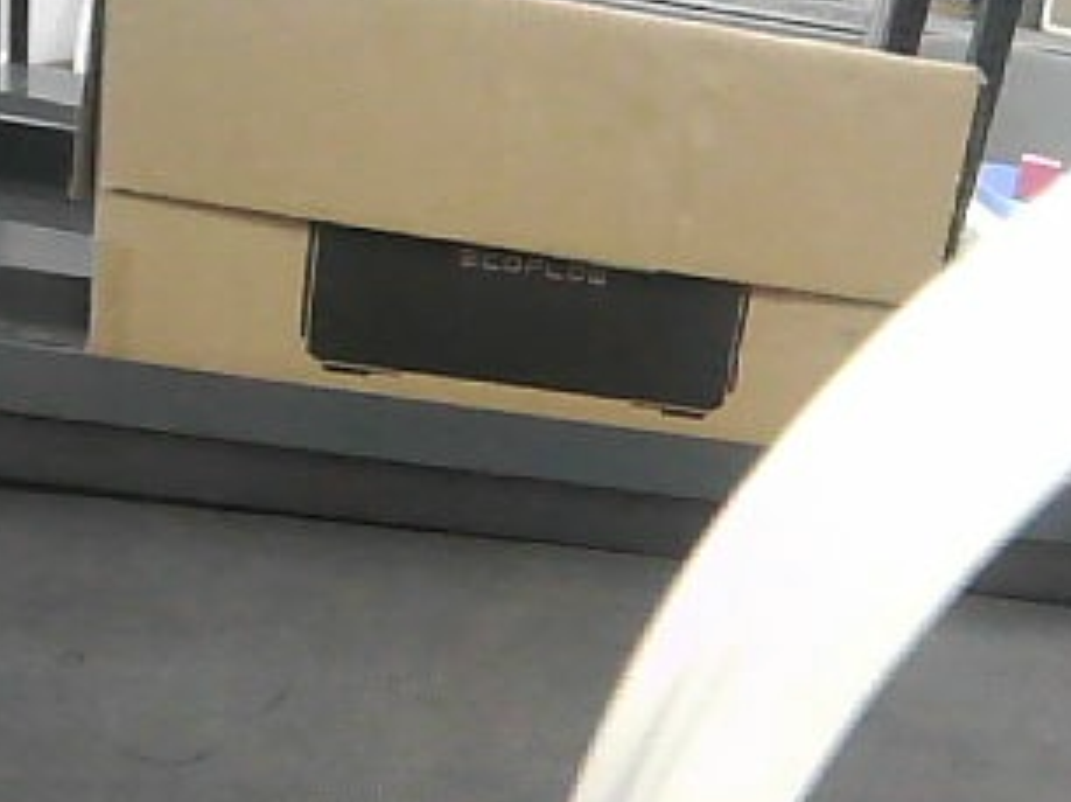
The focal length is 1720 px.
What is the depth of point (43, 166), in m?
1.73
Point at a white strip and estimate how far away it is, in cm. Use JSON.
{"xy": [1034, 348], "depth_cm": 8.7}
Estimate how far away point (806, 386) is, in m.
0.96
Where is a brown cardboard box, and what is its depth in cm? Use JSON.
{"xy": [491, 201], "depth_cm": 90.4}
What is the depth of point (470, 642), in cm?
85.7
